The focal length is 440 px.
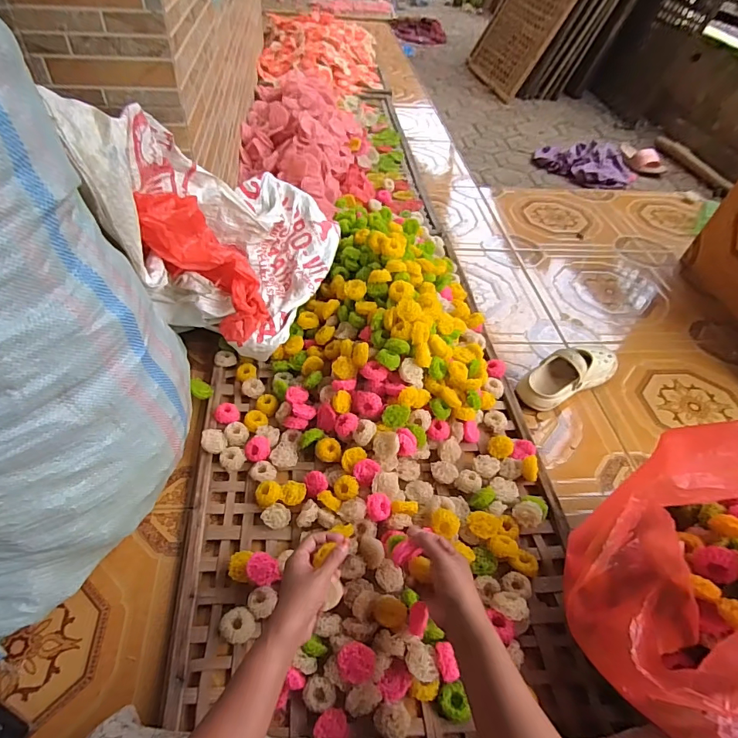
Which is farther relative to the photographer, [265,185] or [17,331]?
[265,185]

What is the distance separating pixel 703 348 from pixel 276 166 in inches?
48.50

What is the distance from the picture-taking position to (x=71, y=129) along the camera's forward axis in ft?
1.75

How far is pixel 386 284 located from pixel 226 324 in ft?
1.07

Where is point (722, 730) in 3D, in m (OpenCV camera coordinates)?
(0.347, 0.360, 0.421)

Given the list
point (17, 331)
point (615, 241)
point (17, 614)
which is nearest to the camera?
point (17, 331)

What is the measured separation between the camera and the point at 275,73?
241.5cm

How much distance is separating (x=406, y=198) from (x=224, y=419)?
107.1 cm

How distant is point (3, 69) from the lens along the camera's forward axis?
1.248 feet

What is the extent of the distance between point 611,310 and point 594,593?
86.3 cm

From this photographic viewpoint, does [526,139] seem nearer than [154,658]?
No

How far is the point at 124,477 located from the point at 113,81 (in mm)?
624

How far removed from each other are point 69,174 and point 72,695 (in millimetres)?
607

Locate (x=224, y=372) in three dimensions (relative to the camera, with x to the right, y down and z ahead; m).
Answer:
(-0.304, 0.013, 0.894)

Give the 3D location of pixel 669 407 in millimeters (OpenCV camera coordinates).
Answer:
(615, 92, 970)

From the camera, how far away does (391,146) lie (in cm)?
183.8

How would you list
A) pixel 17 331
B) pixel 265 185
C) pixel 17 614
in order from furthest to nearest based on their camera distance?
1. pixel 265 185
2. pixel 17 614
3. pixel 17 331

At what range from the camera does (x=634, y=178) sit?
2148 mm

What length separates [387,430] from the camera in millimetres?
751

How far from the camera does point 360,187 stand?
1.50 m

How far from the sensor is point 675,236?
1535 millimetres

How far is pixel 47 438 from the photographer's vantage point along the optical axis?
17.42 inches

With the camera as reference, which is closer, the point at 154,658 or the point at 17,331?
the point at 17,331
